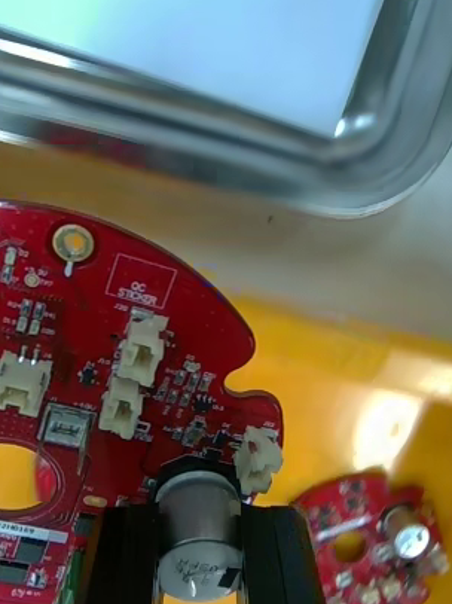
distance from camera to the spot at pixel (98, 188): 22 cm
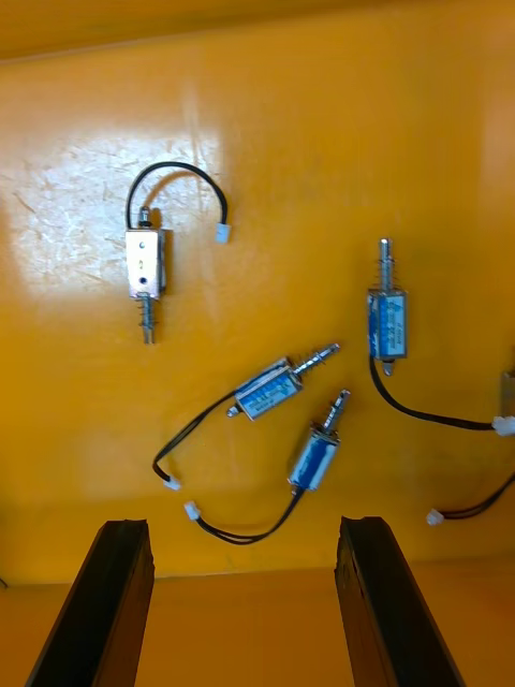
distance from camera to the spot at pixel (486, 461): 21 cm
